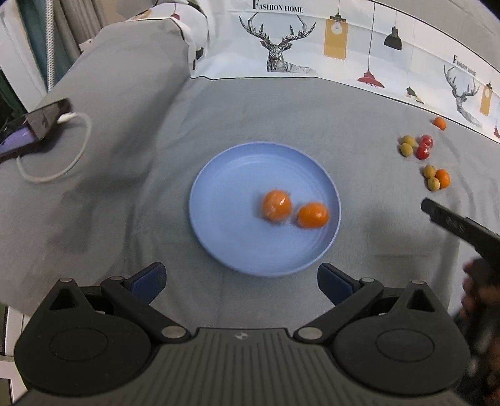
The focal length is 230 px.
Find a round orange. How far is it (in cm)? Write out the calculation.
Position in the image: (313, 215)
Edges: (313, 202), (313, 228)
Size in pixels = 228 - 202 = 26 px
Physical size ~ 3.2 cm
Distance = focal length * physical size / size in pixels = 230 * 3.2 / 26 = 28.3 cm
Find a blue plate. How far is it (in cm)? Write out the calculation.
Position in the image: (230, 188)
Edges: (189, 209), (340, 209)
Size in pixels = 340 - 189 = 151 px
Physical size ~ 19.8 cm
Distance = focal length * physical size / size in pixels = 230 * 19.8 / 151 = 30.2 cm
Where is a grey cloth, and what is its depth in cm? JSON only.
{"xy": [115, 216], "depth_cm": 25.4}
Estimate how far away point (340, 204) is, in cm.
29.2
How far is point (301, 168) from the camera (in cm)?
33.3
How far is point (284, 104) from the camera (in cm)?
42.4
